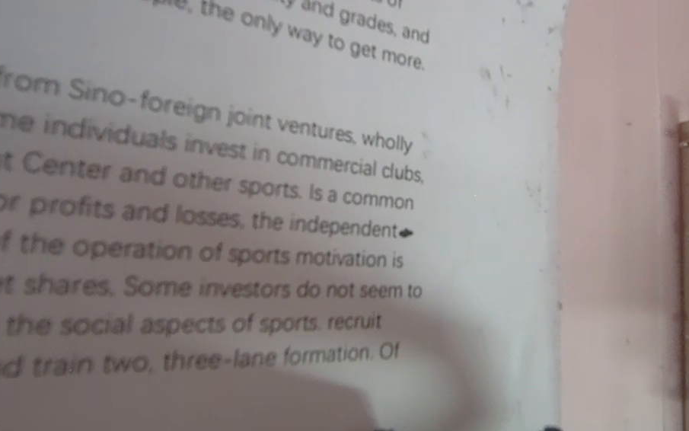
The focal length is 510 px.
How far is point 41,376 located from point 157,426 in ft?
0.059

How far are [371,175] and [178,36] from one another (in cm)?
4.1

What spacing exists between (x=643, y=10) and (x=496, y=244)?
79mm

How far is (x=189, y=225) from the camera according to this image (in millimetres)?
95

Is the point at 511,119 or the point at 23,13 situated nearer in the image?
the point at 23,13

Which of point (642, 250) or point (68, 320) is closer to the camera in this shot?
point (68, 320)

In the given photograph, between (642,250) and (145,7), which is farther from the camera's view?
(642,250)

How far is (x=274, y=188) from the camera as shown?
9.9 centimetres

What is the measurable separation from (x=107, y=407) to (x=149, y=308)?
0.015m

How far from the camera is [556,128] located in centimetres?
11.6

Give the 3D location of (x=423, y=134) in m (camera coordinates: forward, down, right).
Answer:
(0.106, -0.016, 0.017)

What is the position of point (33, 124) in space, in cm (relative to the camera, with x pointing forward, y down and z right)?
(9.0, -1.4, -4.6)

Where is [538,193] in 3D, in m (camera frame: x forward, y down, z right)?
(0.114, -0.005, 0.046)

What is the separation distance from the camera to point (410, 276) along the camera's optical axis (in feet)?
0.347

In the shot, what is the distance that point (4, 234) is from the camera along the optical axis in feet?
0.291

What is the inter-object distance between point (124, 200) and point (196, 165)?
0.012 metres

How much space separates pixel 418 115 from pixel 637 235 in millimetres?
69

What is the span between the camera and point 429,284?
107 millimetres

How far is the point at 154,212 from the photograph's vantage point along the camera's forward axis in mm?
94

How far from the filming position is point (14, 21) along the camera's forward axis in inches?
3.51

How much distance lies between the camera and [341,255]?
0.335ft
